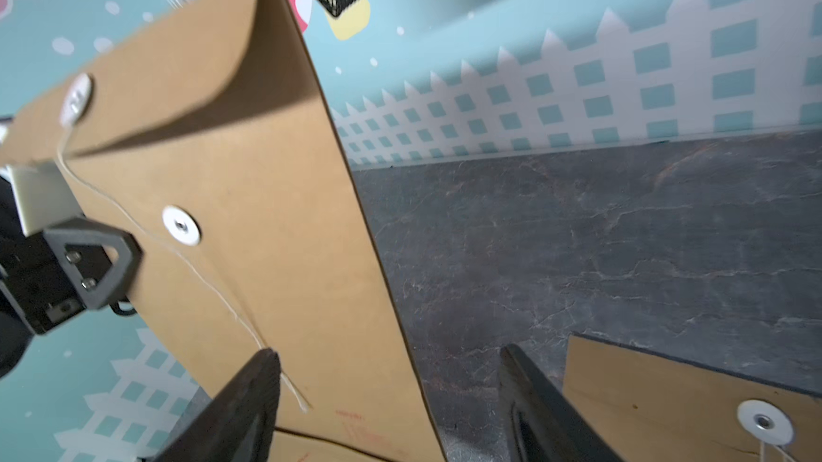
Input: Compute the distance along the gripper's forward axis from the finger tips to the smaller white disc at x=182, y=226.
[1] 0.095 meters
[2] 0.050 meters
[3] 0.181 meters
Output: [1]
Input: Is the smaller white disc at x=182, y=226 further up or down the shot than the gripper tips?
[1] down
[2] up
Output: [2]
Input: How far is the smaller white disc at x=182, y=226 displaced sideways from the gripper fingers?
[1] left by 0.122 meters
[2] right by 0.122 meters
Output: [1]
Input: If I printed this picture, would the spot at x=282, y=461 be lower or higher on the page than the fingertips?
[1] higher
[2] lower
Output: [2]
